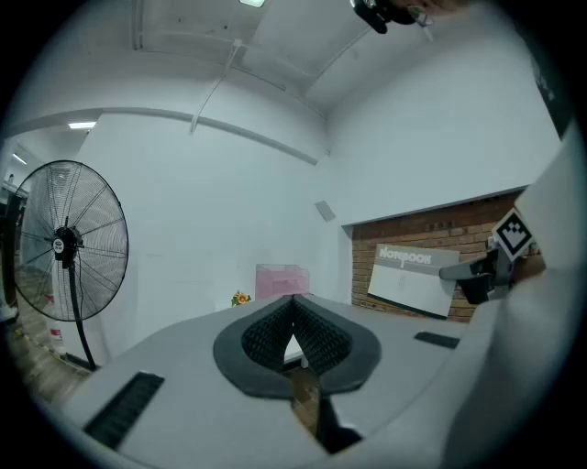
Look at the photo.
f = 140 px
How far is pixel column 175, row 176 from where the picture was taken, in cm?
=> Approximately 72.2 cm.
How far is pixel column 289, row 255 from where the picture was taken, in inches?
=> That's 43.8 in.
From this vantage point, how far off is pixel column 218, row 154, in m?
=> That's 0.891 m.
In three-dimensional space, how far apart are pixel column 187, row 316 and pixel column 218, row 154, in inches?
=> Estimated: 45.3 in.
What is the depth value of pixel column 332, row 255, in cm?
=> The camera is 124.8 cm from pixel column 332, row 255.
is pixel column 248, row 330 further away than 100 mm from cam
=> No.
